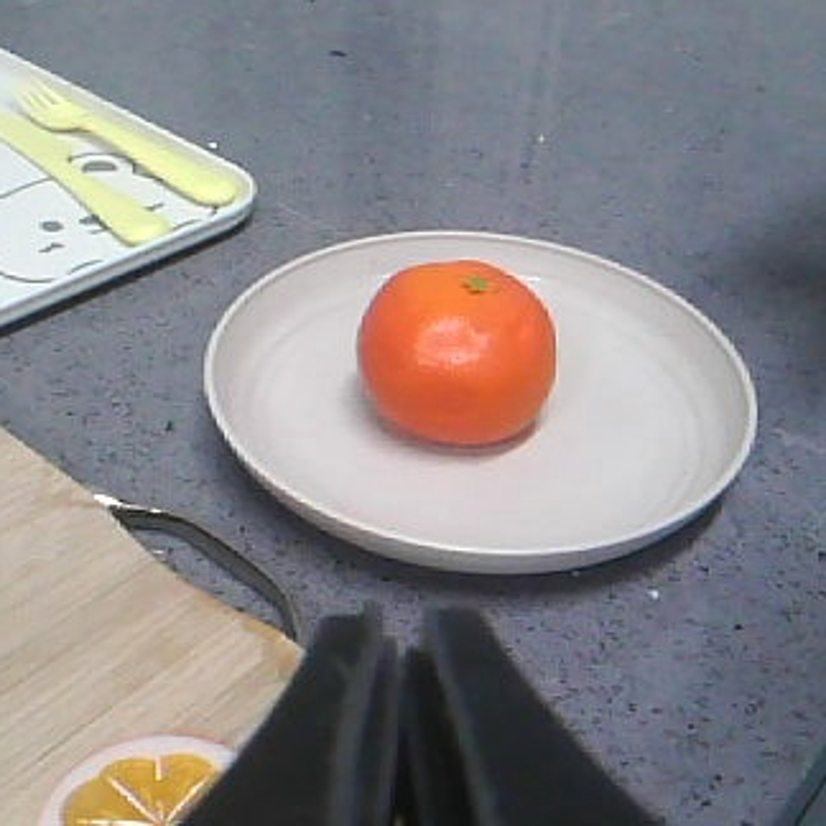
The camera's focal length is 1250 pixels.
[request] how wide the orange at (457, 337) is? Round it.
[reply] around 3 in
